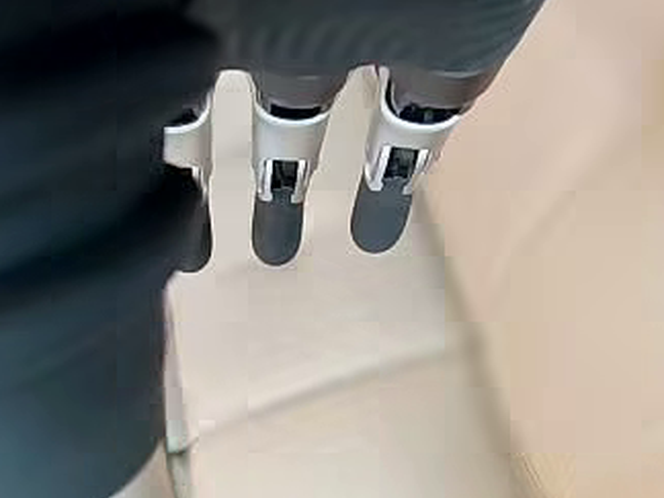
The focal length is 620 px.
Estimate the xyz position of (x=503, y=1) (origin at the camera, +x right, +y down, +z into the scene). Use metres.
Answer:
(0.020, -0.029, 0.081)

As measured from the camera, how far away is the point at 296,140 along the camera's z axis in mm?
157

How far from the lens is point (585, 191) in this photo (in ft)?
1.654

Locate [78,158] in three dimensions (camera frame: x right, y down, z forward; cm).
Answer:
(-2.1, -0.8, 5.1)

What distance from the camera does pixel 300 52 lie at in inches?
3.22

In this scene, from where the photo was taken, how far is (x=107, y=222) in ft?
0.183

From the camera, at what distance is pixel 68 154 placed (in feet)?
0.162

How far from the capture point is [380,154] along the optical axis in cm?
15.8

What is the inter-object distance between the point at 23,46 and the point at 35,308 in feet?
0.071

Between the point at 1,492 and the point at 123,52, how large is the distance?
4.7 centimetres

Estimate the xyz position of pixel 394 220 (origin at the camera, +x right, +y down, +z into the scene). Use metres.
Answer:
(0.018, -0.008, 0.186)

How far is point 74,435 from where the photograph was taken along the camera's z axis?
6.1cm

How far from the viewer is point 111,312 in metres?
0.057

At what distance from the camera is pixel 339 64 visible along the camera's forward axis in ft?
0.289
